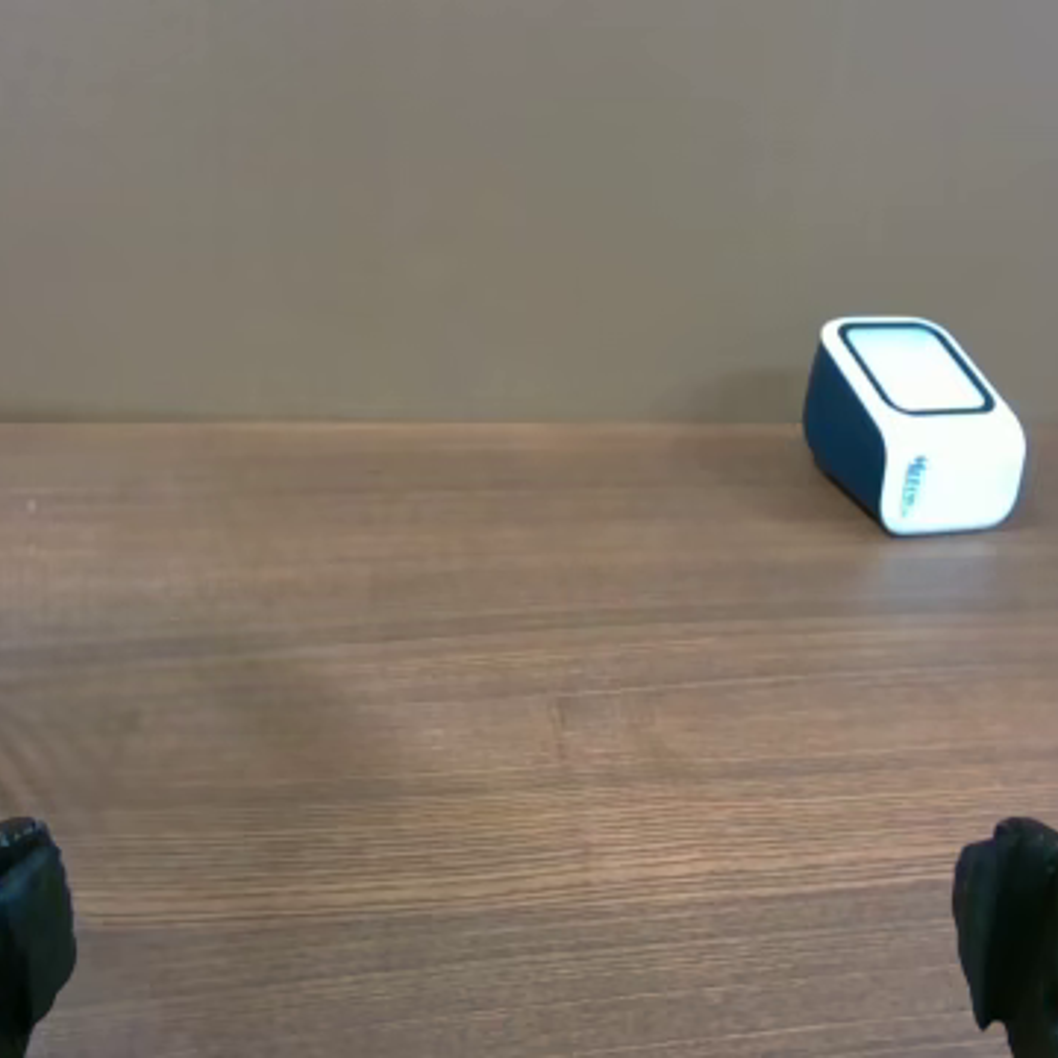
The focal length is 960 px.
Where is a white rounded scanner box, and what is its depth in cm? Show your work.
Position in the image: (915, 430)
Opposite edges: (803, 426), (1018, 426)
Size in pixels = 1018 - 803 = 215 px
Real size ≈ 11.7 cm
Distance = focal length * real size / size in pixels = 960 * 11.7 / 215 = 52.2 cm
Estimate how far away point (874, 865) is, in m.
0.32
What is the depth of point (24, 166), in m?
0.53
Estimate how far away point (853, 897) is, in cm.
31.2
